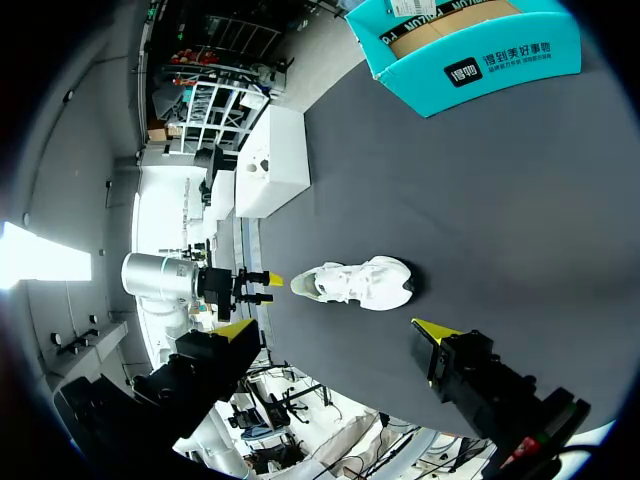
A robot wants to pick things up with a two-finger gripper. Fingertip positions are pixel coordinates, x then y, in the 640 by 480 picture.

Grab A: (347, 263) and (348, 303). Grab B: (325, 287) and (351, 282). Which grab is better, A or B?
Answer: A

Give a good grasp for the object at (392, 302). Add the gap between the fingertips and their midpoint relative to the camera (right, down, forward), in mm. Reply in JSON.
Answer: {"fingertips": [[345, 261], [345, 304]], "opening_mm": 90, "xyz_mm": [21, 76, 424]}

